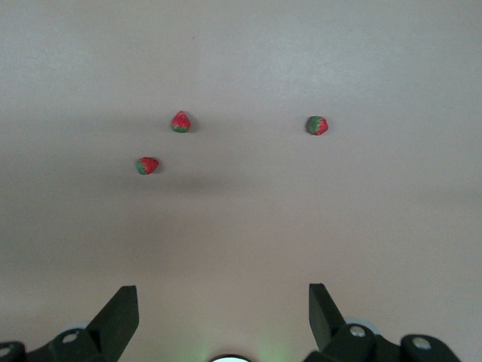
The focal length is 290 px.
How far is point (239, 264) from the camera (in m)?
0.61
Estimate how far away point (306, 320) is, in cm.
64.9
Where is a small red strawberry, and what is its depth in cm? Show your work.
Location: (181, 124)
Opposite edges: (175, 114), (186, 132)
Apparent size = √((186 − 175)² + (132 − 114)²) = 21 px
True size ≈ 3.4 cm
Distance from the camera = focal length × true size / apparent size = 290 × 3.4 / 21 = 47.0 cm
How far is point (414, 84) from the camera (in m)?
0.49
